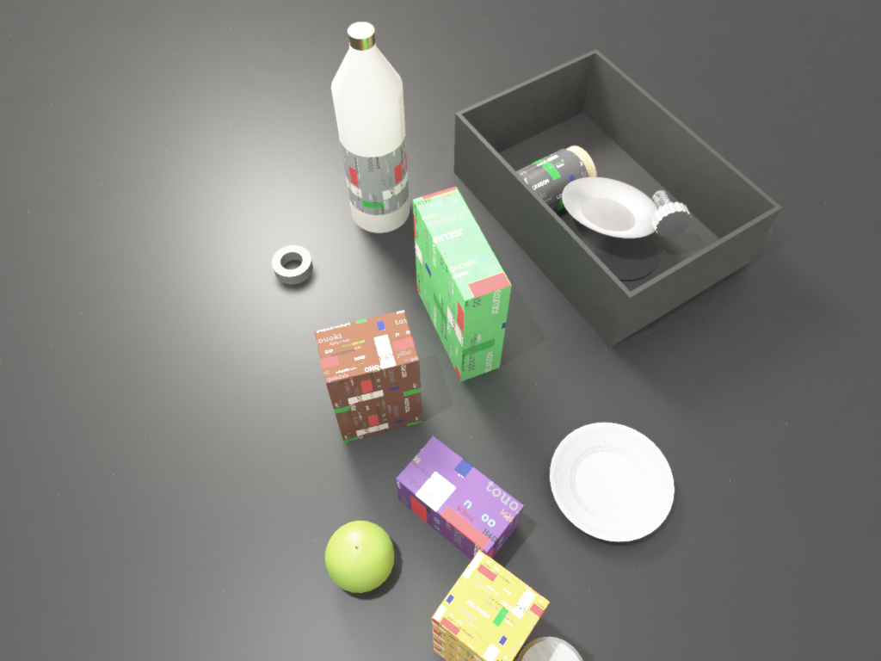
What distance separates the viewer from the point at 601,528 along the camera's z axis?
81.9 centimetres

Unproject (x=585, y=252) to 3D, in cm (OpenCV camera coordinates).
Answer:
(18.2, -9.8, 89.5)

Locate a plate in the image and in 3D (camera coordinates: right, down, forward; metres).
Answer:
[612, 482], at (0.206, 0.183, 0.857)

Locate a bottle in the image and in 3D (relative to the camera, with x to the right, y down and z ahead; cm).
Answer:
[372, 133], at (-8.6, -24.7, 89.6)

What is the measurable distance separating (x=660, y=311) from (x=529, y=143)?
369mm

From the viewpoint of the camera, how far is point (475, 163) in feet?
3.427

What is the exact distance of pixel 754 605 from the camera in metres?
0.788

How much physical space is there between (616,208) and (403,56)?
1.693 feet

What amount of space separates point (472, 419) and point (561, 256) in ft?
0.818

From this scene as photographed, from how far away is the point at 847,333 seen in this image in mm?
970

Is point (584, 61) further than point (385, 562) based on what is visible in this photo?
Yes

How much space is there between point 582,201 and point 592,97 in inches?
9.59

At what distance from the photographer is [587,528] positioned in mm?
814

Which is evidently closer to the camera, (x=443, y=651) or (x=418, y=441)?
(x=443, y=651)

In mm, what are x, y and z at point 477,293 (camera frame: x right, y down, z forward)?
(41, -40, 774)

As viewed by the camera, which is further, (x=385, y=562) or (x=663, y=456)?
(x=663, y=456)

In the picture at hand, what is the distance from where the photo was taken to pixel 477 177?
106.2 centimetres

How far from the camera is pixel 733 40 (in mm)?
1294

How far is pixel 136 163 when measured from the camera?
3.729 feet
